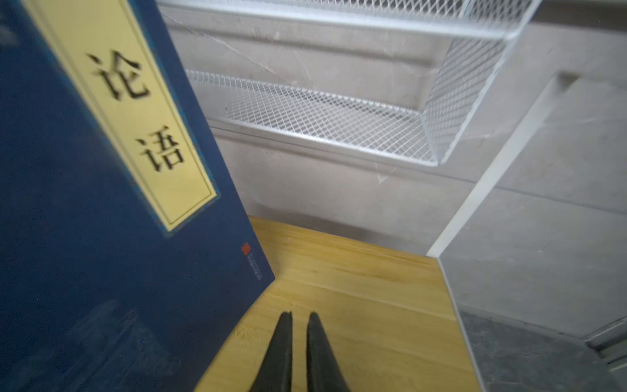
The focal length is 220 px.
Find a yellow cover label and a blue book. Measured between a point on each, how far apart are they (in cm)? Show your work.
Yellow cover label: at (92, 34), depth: about 7.4 cm
Blue book: at (136, 271), depth: about 9.5 cm
Difference in the image plane: about 8.2 cm
Depth difference = 9.5 - 7.4 = 2.1 cm
Distance = sqrt(difference in the image plane^2 + depth difference^2) = sqrt(8.2^2 + 2.1^2) = 8.5 cm
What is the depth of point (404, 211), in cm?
35.0
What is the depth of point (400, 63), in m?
0.249
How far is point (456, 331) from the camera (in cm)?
16.0
